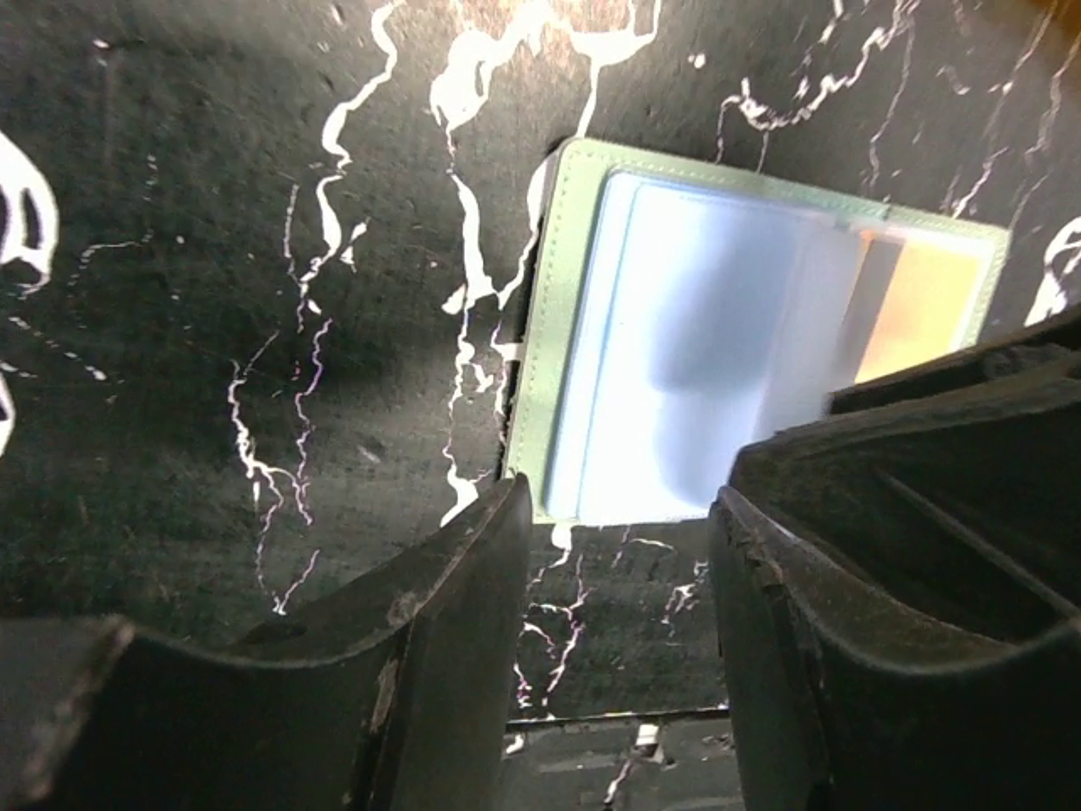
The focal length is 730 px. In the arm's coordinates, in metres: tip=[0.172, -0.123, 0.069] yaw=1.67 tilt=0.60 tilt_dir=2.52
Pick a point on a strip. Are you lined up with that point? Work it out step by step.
Strip: pixel (926, 304)
Spot straight below the gripper: (531, 400)
Offset right in the image: about 0.129 m
Offset up in the image: about 0.012 m
Image right, in the arm's axes = (cos(yaw), sin(yaw)) = (cos(1.67), sin(1.67)) = (-0.099, 0.995)
Image up, in the arm's axes = (-sin(yaw), cos(yaw)) = (-0.995, -0.099)
Move = offset right * image right + offset up * image up = 0.129 * (-0.099, 0.995) + 0.012 * (-0.995, -0.099) = (-0.025, 0.127) m
Target = tip + move = (0.172, -0.123) + (-0.025, 0.127) = (0.147, 0.004) m
Distance to move = sqrt((-0.025)^2 + 0.127^2) = 0.129 m
Lined up (within 0.02 m)? 0.129 >= 0.02, so no
